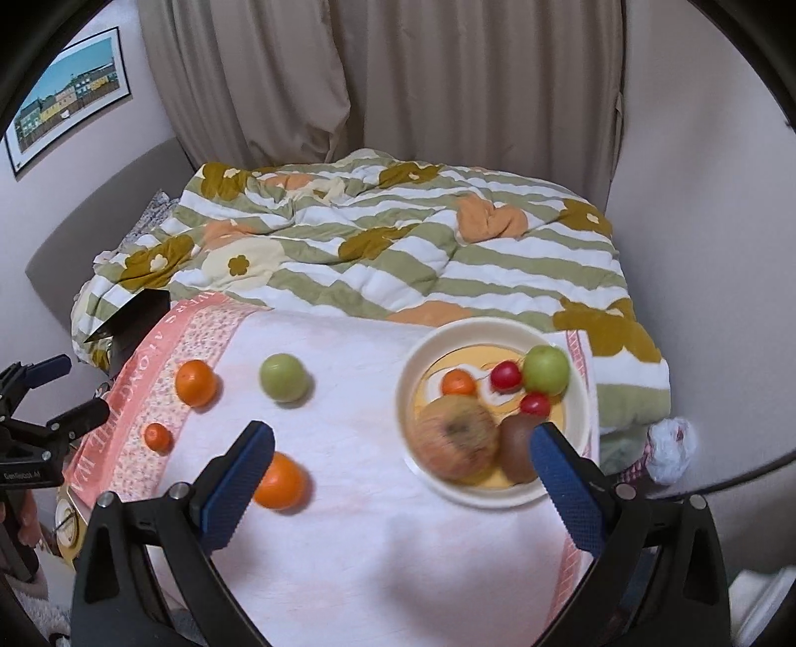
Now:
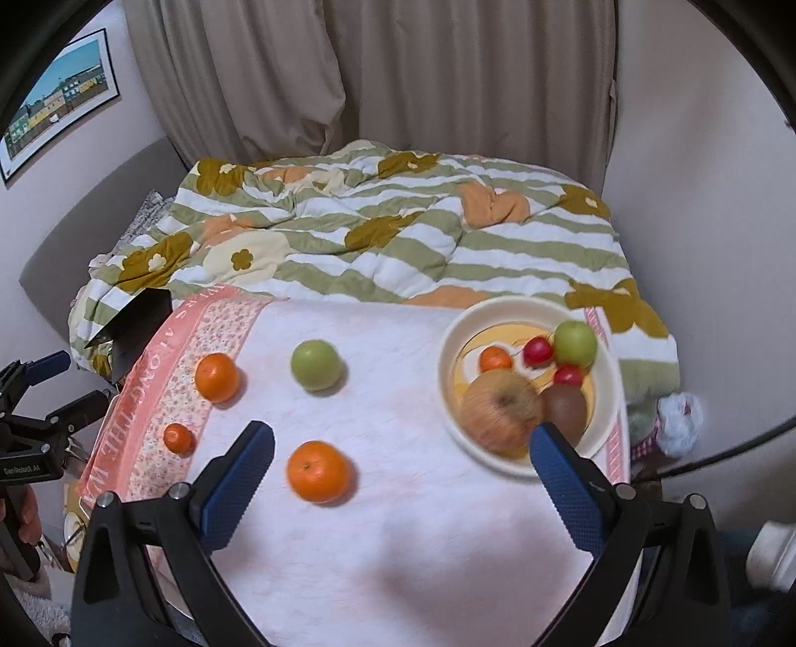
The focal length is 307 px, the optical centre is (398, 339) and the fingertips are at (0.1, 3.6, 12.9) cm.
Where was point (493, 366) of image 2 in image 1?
[453, 390]
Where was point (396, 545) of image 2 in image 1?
[345, 557]
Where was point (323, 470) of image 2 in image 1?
[279, 479]
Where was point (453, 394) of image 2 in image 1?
[412, 416]
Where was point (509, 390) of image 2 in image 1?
[461, 418]
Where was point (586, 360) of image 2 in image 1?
[555, 388]
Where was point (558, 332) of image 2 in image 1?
[528, 357]
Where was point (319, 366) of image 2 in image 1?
[285, 379]
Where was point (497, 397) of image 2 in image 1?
[445, 425]
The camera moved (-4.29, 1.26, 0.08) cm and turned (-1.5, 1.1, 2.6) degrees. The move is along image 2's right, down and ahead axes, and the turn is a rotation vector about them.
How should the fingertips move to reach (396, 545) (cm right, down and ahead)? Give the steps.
Match in image 1: (345, 557)
Lens distortion: too large to triangulate
Depth by eye ~ 22.6 cm
Right of the camera ~ -0.2 cm
Down from the camera ~ 18.2 cm
Offset = (right, down, depth) - fingertips = (-0.2, 18.2, 22.6) - (0.1, 3.6, 12.9) = (-0.3, 14.6, 9.7) cm
Between the fingers? no
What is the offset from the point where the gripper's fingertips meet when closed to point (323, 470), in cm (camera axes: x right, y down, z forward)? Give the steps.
Match in image 1: (279, 479)
Lens distortion: too large to triangulate
Depth by eye ~ 23.2 cm
Right of the camera ~ -6.3 cm
Down from the camera ~ 10.8 cm
Offset = (right, down, depth) - fingertips = (-6.3, 10.8, 23.2) - (0.1, 3.6, 12.9) = (-6.4, 7.2, 10.3) cm
Between the fingers? no
